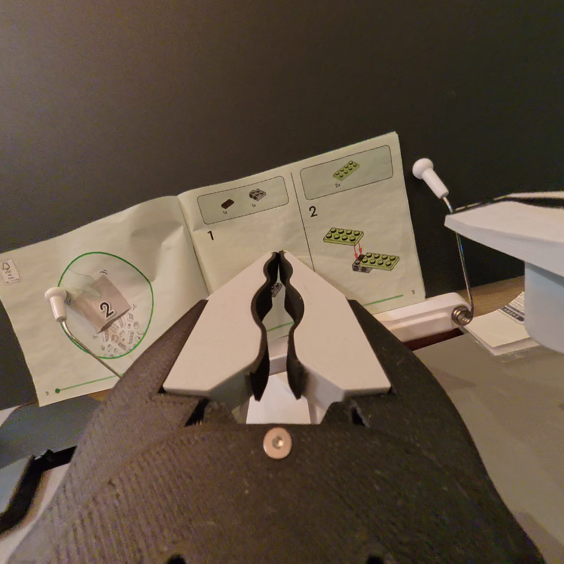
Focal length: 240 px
Is the surface at [326, 141] at less than 10 cm from the camera?
Answer: No.
Depth of the surface at [81, 241] from the viewer?
Answer: 14.4 cm.
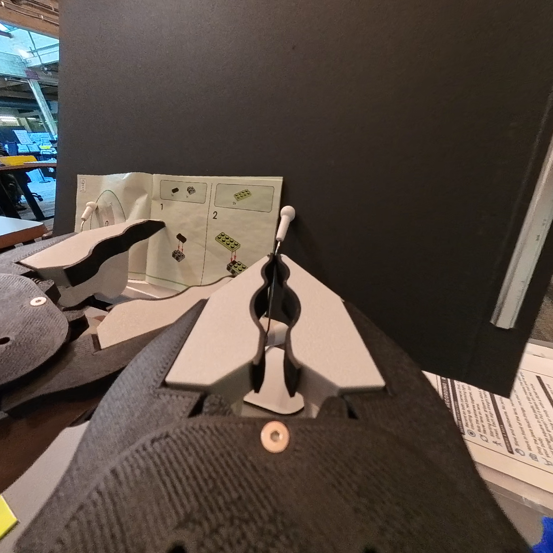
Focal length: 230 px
Is the surface at [520, 129] at less than 20 cm from the camera?
Answer: Yes.
Depth of the surface at [401, 399] from the viewer?
Answer: 6.1 cm.
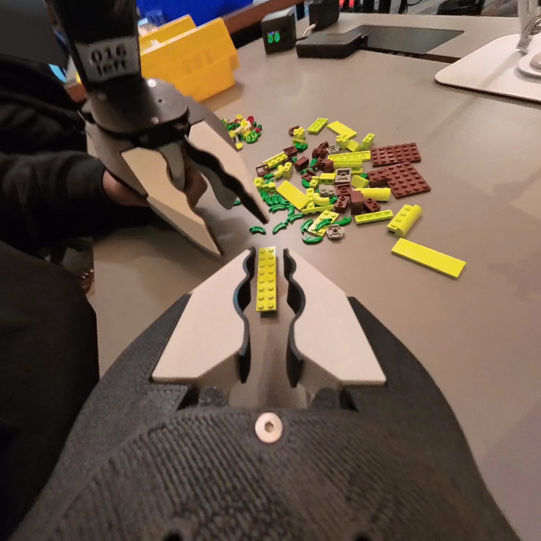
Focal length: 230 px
Is the surface at [138, 183] at less than 7.5 cm from the camera?
Answer: No.
Depth of the surface at [410, 41] from the viewer?
Answer: 42.4 cm.
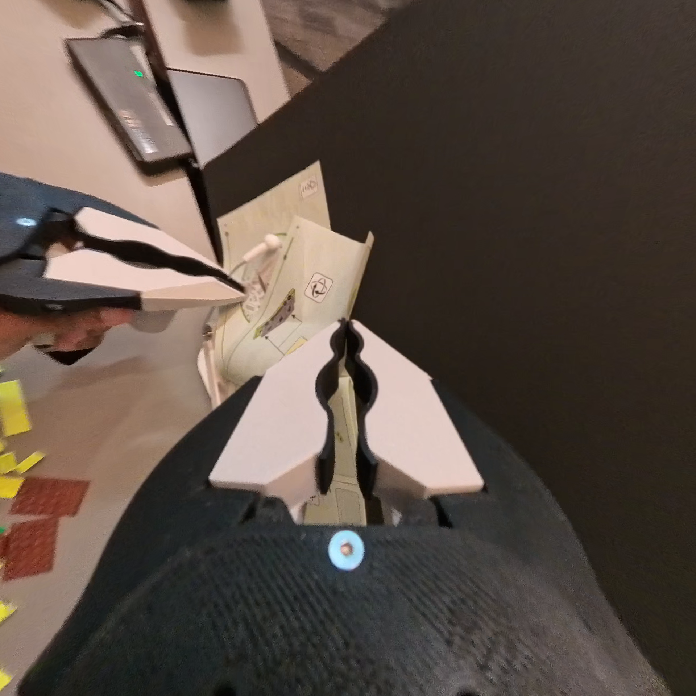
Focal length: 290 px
Is the surface at [367, 159] at less than 20 cm from the camera?
Answer: Yes.
Depth of the surface at [266, 120] from the viewer?
Answer: 18.9 cm.
